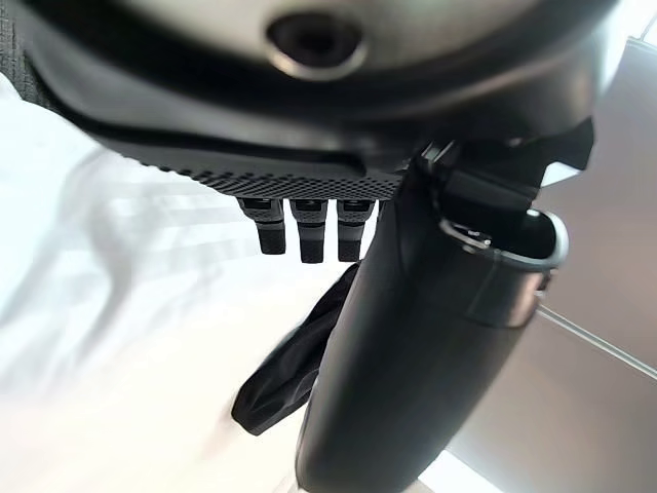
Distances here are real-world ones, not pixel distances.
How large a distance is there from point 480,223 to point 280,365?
1.328ft

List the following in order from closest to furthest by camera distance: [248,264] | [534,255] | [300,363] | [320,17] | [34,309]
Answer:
[320,17] < [534,255] < [34,309] < [248,264] < [300,363]

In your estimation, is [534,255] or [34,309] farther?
[34,309]

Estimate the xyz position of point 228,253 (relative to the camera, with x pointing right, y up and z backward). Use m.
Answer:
(-0.109, 0.005, -0.295)

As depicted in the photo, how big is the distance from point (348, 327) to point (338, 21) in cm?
5.7

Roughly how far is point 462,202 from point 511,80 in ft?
0.071

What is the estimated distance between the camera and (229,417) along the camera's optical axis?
42.2 cm

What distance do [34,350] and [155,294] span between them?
0.240 ft

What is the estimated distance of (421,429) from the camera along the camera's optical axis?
0.222 feet

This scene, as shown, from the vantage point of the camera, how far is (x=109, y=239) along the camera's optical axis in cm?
23.3

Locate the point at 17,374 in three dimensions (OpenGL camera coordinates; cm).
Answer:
(-17.1, -6.1, -16.0)

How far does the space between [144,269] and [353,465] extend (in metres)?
0.225

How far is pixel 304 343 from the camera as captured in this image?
0.437 meters

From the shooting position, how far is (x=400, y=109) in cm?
4.8

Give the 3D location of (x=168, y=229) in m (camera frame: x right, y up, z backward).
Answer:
(-0.150, 0.025, -0.269)

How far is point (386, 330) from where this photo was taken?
0.062m

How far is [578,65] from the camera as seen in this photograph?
41mm

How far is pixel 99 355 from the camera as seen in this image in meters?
0.192

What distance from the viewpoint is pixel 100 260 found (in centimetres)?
21.9

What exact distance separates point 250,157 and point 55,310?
0.662ft

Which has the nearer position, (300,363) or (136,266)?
(136,266)

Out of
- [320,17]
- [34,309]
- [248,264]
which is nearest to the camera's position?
[320,17]

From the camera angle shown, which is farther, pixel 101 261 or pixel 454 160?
pixel 101 261
